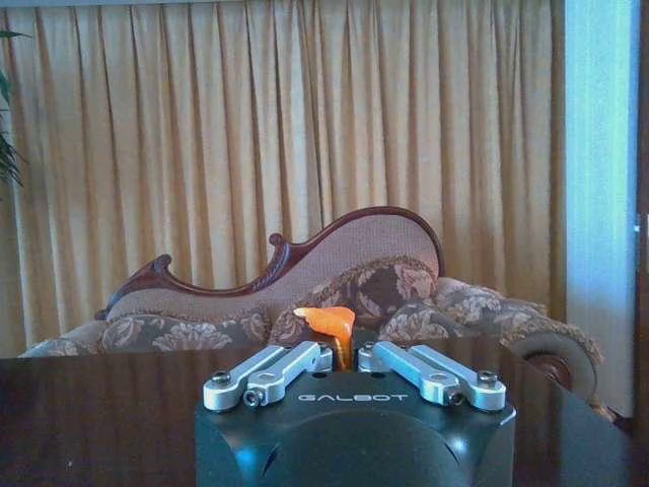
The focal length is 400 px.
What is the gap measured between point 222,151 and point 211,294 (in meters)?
0.935

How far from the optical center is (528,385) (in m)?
0.572

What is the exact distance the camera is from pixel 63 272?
2430mm

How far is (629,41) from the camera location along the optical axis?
5.330ft

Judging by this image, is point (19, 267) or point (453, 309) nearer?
point (453, 309)

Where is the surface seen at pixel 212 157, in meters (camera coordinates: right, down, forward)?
(-0.653, -0.538, 2.405)

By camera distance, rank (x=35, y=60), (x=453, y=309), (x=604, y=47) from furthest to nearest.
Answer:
(x=35, y=60)
(x=604, y=47)
(x=453, y=309)

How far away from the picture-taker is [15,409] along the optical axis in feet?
1.899

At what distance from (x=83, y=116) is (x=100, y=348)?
4.956 feet

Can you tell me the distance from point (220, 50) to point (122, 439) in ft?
7.794

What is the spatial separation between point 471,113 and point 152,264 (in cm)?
204.1

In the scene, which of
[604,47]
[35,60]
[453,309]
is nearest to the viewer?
[453,309]

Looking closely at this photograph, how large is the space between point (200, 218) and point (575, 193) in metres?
2.086

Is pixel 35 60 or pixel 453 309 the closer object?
pixel 453 309

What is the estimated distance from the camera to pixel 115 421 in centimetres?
52.5

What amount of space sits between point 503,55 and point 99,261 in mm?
2808

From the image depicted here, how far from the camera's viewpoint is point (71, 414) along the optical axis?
0.549 m

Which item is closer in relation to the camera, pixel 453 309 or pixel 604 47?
pixel 453 309

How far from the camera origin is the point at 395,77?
2425mm

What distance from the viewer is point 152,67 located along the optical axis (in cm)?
236.1

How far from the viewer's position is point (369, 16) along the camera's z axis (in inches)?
94.56

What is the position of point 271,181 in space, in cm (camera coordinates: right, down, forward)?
(-29.4, -39.4, 239.7)

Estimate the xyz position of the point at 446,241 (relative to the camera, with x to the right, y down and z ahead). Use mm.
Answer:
(796, -27, 2491)
